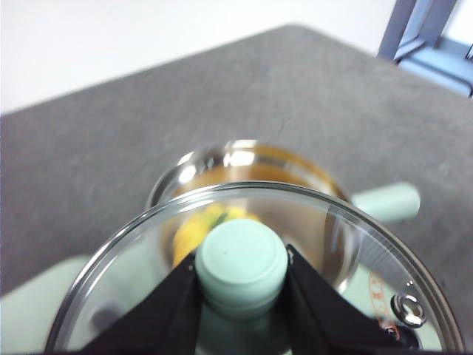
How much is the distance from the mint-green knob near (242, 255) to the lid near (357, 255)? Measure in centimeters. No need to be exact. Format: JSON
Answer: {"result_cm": 7}
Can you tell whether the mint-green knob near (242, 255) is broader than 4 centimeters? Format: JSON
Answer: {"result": false}
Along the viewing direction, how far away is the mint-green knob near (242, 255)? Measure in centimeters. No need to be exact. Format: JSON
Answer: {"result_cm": 10}
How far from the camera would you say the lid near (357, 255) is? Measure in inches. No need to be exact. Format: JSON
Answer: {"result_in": 6}
